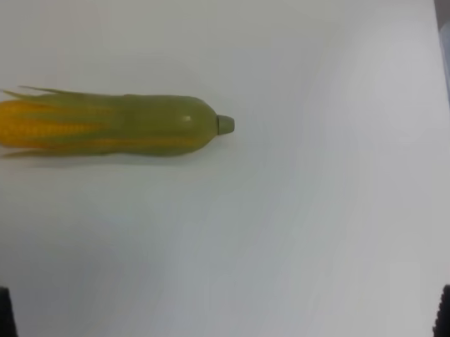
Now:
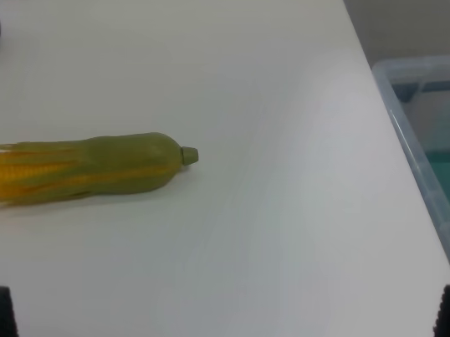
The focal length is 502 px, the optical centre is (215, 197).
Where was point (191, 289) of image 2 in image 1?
[209, 273]
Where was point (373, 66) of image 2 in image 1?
[442, 27]
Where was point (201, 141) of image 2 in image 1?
[238, 100]
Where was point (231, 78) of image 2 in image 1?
[280, 19]
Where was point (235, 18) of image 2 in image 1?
out of view
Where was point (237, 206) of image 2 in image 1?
[266, 185]
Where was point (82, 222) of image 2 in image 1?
[105, 183]
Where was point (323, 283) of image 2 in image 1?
[342, 284]
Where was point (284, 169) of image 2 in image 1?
[323, 146]
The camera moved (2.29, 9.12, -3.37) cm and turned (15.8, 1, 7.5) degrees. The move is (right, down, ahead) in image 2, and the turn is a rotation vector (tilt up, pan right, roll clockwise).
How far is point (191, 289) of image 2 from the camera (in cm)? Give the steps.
Match in image 1: (209, 273)
Lens distortion: small
Without the rotation = (209, 273) rotated by (-15.8, -1, -7.5) degrees = (220, 425)
Shift in y = 425 - 289 = 136 px
Pixels from centre = 425 - 197 = 228 px
Depth = (focal length × move down - pixels from centre × move ahead) / shift = (502 × 9.12 - 228 × (-3.37)) / 136 = (4578.24 - (-768.36)) / 136 = 5346.6 / 136 = 39.3 cm
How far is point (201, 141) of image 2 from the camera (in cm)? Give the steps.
Match in image 1: (238, 100)
Lens distortion: small
Without the rotation = (238, 100) rotated by (-15.8, -1, -7.5) degrees = (225, 238)
Shift in y = 238 - 141 = 97 px
Pixels from centre = 238 - 197 = 41 px
Depth = (focal length × move down - pixels from centre × move ahead) / shift = (502 × 9.12 - 41 × (-3.37)) / 97 = (4578.24 - (-138.17)) / 97 = 4716.41 / 97 = 48.6 cm
